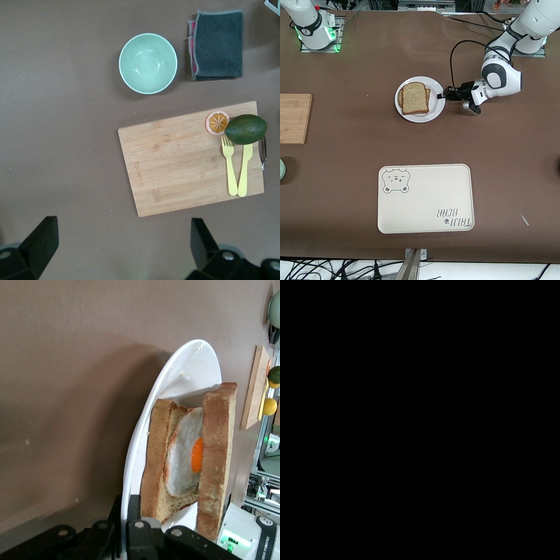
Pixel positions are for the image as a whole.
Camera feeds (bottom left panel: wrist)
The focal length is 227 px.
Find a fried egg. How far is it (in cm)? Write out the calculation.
Location: (186, 455)
Endpoints: (179, 497), (189, 409)
Size in pixels = √((189 − 179)² + (497 − 409)²) = 89 px
True size ≈ 7.4 cm
Depth = focal length × true size / size in pixels = 227 × 7.4 / 89 = 18.9 cm
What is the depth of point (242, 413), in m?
0.62
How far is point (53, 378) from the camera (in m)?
0.11
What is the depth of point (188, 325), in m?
0.22
